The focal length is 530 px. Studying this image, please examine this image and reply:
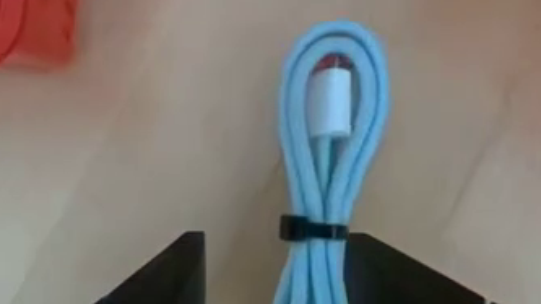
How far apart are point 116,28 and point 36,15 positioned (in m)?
0.037

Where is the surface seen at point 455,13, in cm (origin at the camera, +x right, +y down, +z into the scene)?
(5.1, -3.8, 15.3)

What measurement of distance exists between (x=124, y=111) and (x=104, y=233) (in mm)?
34

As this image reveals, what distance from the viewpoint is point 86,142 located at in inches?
5.65

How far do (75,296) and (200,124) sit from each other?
0.059m

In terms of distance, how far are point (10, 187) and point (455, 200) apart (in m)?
0.123

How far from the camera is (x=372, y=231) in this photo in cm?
14.6

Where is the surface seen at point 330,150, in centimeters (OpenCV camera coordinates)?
(1.4, 0.0, 12.6)

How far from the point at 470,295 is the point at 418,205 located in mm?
71

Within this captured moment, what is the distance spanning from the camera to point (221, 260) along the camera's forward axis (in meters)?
0.142

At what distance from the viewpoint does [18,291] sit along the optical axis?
13.8 centimetres

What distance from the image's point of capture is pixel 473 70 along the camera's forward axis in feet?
0.498

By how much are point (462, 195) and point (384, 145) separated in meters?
0.025

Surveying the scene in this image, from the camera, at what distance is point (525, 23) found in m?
0.154

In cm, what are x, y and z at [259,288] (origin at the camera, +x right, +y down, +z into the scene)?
(-0.3, 3.7, 14.2)

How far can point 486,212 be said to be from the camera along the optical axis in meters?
0.148

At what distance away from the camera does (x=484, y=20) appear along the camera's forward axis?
0.503ft

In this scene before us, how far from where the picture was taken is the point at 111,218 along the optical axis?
14.2 cm
